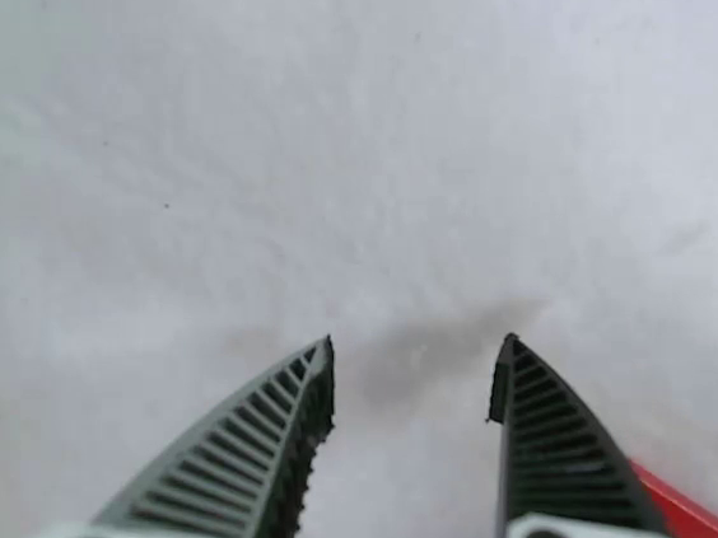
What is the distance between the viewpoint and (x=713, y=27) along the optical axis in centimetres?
12.5

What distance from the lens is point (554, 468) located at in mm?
82

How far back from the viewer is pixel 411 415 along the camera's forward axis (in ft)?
0.453

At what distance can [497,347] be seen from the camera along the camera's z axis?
13.6 centimetres

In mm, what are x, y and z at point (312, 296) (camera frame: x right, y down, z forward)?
(-11, 6, 132)

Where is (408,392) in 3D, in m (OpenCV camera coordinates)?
(0.012, 0.029, 0.137)

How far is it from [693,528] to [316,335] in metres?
0.105

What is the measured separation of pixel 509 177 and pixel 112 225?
0.090 metres

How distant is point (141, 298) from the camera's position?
132 millimetres

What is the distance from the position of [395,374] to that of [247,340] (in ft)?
0.116

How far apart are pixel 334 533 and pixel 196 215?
0.084 m

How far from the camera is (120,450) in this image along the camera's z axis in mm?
138

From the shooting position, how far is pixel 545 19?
124 millimetres

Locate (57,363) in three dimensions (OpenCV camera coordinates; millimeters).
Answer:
(-69, 22, 134)

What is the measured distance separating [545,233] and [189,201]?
0.266 feet

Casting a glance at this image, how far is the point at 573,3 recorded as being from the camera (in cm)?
12.3

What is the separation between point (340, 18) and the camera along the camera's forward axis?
0.123 m

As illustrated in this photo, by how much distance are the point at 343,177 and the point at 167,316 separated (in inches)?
2.02
